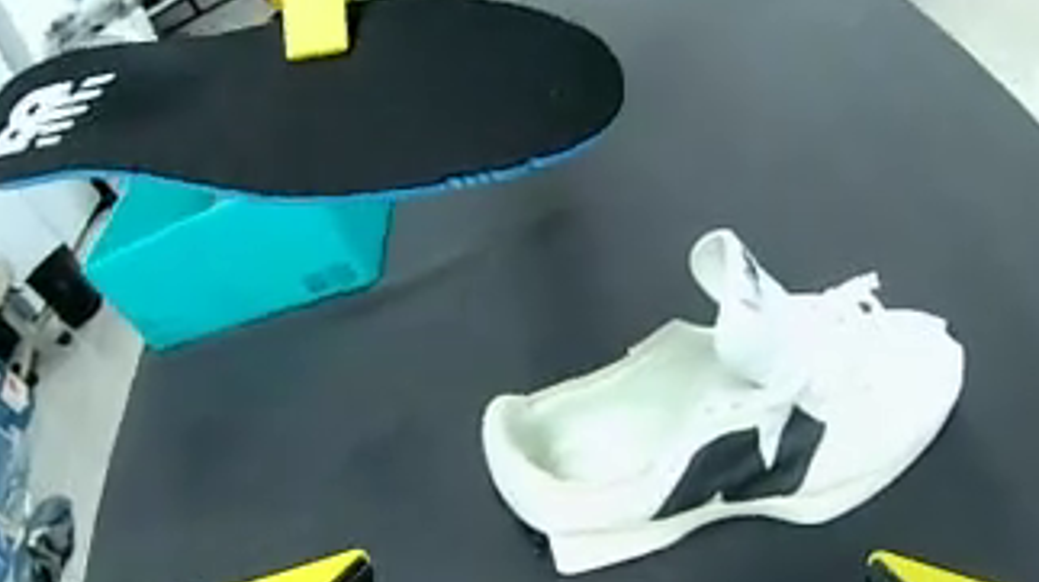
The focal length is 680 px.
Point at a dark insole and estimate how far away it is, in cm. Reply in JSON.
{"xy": [458, 91], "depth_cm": 20.5}
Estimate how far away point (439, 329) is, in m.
0.550
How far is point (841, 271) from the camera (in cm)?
50.2
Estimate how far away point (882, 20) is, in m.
0.731
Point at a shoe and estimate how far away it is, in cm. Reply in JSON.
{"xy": [780, 413], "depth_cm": 34.8}
